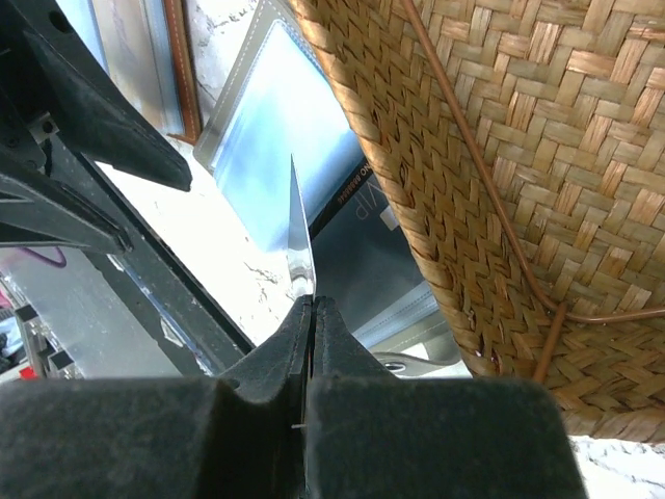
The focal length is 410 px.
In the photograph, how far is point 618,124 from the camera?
0.118m

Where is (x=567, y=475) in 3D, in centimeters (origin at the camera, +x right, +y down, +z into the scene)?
(1.7, 1.6, 2.9)

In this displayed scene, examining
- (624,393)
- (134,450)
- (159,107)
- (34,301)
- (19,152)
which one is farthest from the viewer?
(34,301)

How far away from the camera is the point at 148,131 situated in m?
0.183

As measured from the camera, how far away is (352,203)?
0.578 ft

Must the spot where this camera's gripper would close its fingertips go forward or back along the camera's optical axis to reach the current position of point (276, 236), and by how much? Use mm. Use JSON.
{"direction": "forward", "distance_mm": 61}

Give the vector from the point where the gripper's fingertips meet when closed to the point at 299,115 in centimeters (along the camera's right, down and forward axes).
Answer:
(-1.0, -8.1, 3.5)

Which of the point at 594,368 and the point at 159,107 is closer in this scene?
the point at 594,368

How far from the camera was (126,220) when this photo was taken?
361 millimetres

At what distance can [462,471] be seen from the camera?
29mm

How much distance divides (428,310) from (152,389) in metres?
0.150

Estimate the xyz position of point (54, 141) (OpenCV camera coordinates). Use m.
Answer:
(-0.273, -0.107, 0.391)

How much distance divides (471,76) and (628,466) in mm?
164

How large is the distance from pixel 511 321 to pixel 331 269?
9.2 centimetres

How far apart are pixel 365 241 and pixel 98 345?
0.556 meters

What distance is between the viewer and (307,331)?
108 millimetres

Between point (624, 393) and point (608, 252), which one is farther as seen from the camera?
point (608, 252)

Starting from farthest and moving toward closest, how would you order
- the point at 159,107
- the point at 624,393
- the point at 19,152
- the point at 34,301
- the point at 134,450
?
the point at 34,301 → the point at 159,107 → the point at 19,152 → the point at 624,393 → the point at 134,450

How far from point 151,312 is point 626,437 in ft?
1.299

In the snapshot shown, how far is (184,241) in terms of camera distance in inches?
12.10

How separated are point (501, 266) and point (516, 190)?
1.09 inches

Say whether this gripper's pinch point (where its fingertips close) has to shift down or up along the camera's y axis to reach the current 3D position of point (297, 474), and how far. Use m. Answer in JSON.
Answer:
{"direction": "down", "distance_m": 0.018}

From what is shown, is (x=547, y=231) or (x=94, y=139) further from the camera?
(x=94, y=139)

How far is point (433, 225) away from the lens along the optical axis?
0.112 m

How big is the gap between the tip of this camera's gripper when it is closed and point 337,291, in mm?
53

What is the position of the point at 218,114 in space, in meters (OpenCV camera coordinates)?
(-0.064, -0.075, 0.220)

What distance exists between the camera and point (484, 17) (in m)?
0.127
